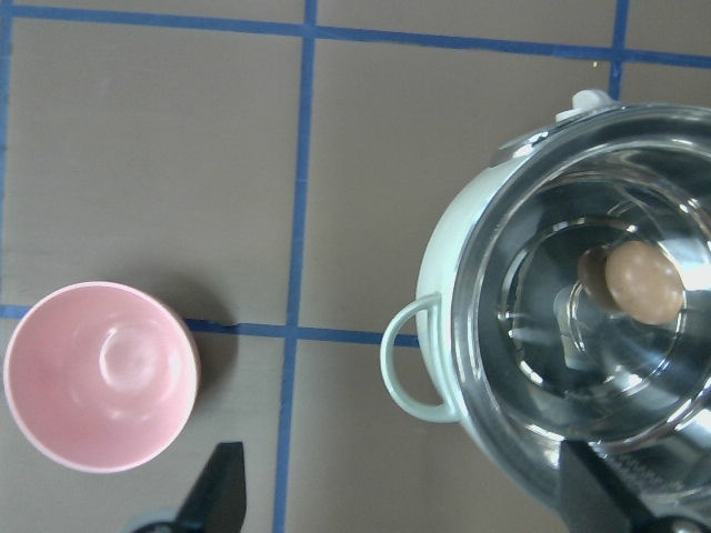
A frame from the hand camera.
Question: To aim at the brown egg @ (646, 285), where should the TCP go, across and up or down? Spell it out.
Answer: eighteen centimetres to the right / three centimetres up

Question: What advance is still needed to bring the fingertips level with the brown egg @ (646, 285)? Spell it out.
Answer: eighteen centimetres

